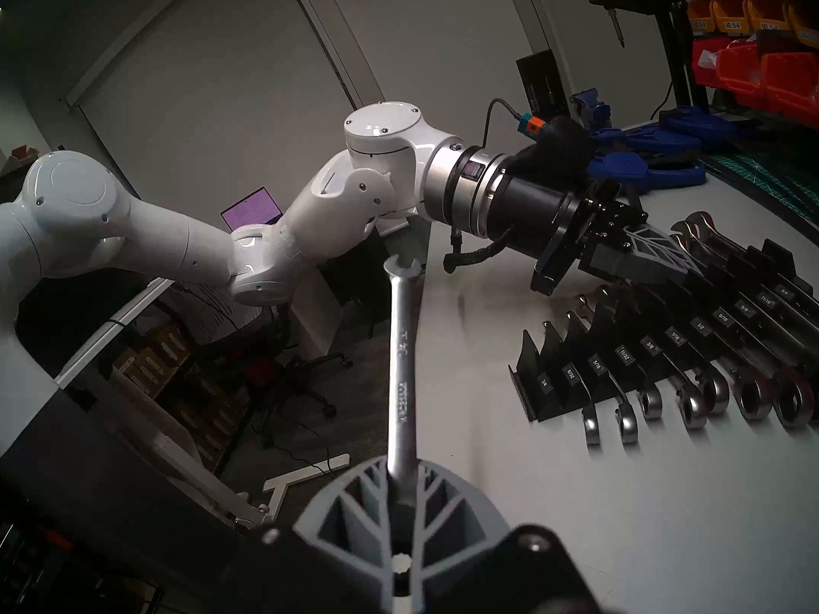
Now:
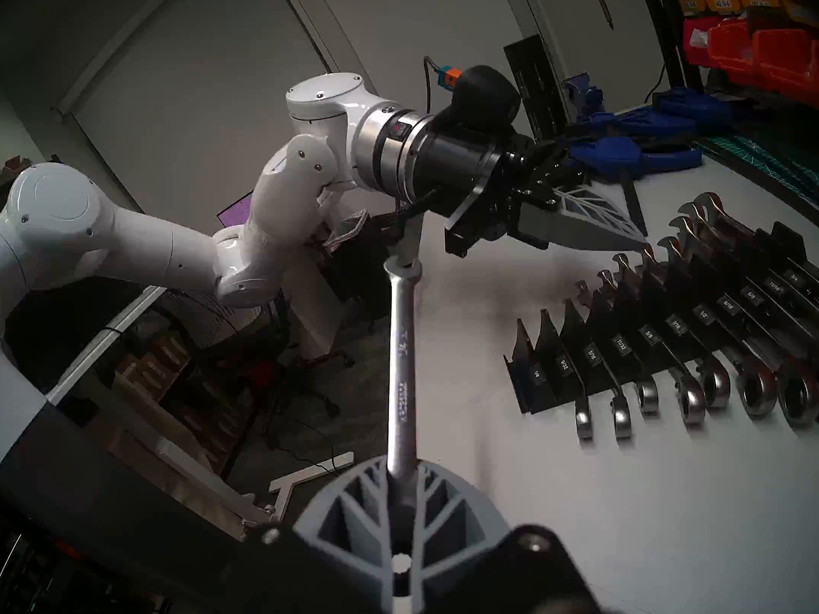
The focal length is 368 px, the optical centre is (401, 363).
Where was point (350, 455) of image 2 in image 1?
[346, 457]
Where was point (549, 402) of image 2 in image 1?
[556, 410]
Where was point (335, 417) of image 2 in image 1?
[332, 417]
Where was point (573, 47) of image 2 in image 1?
[581, 61]
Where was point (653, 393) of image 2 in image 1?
[656, 400]
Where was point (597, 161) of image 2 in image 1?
[603, 176]
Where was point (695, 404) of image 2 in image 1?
[697, 410]
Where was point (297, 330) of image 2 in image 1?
[296, 330]
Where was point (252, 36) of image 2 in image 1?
[264, 36]
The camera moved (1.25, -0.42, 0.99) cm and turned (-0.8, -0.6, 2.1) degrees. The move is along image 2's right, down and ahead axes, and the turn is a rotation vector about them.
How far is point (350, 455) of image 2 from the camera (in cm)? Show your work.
Match in image 1: (346, 457)
Lens distortion: small
With the camera's turn undone = (346, 457) rotated by (0.8, 0.6, -2.1) degrees = (353, 453)
Parallax in x = 353 - 350 = 3 px, too small to triangulate
Depth by eye ≈ 161.0 cm
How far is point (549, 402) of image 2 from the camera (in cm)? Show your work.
Match in image 1: (556, 410)
Lens distortion: small
With the camera's turn undone = (556, 410) rotated by (0.8, 0.6, -2.1) degrees = (562, 399)
Parallax in x = 562 - 549 = 13 px
Pixels from centre = 562 - 401 = 161 px
Depth = (focal length × move right - pixels from centre × move ahead) / parallax = (368 × 1.25 - 161 × 0.99) / 13 = (460 - 159.39) / 13 = 300.61 / 13 = 23.1 cm
